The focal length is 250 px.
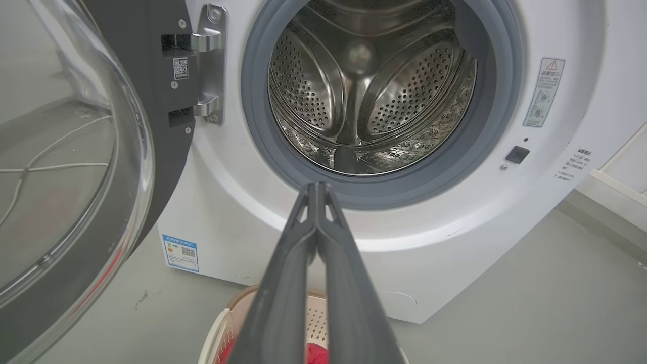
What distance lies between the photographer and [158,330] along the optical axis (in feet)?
1.547

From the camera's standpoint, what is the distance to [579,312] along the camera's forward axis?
29.32 inches

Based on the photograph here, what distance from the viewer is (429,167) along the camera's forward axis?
15.63 inches

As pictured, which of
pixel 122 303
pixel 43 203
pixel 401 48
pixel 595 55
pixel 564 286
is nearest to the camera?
pixel 43 203

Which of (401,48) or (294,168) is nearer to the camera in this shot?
(294,168)

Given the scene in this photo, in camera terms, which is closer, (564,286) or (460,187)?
(460,187)

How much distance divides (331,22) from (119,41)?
19.81 inches

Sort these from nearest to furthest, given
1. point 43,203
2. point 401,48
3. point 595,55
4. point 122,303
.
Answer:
1. point 43,203
2. point 595,55
3. point 122,303
4. point 401,48

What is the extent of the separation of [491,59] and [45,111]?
1.398ft

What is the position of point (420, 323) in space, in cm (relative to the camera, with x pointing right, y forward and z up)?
(23.5, 58.5, -35.1)

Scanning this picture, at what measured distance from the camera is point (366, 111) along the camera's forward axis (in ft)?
2.347

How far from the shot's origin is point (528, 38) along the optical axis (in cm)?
25.5

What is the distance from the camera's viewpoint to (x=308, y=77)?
678 millimetres

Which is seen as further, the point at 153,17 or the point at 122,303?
the point at 122,303

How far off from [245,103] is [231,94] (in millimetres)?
22

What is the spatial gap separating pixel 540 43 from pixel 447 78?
1.389ft

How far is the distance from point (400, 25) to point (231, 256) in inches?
25.26

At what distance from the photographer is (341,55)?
24.73 inches

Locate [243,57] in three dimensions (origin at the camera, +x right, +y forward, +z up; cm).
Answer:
(-9.3, 29.6, 14.1)

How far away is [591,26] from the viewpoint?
232 mm

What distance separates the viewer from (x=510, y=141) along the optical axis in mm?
324

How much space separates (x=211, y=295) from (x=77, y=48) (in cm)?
52.5

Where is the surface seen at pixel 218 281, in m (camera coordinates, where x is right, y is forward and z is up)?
(-0.239, 0.572, -0.245)
